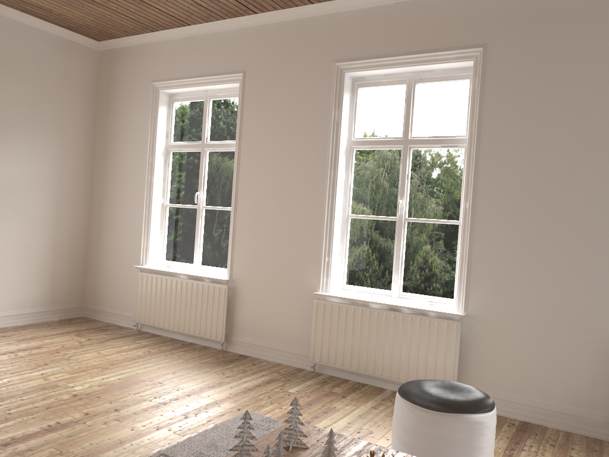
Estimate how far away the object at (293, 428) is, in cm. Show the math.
Opposite edges: (295, 396), (306, 449)
Real size: about 22.7 cm
Size in the image = sqrt((306 - 295)^2 + (449 - 396)^2) = 54 px
Focal length: about 530 px
Distance from the camera = focal length * real size / size in the image = 530 * 22.7 / 54 = 222.8 cm
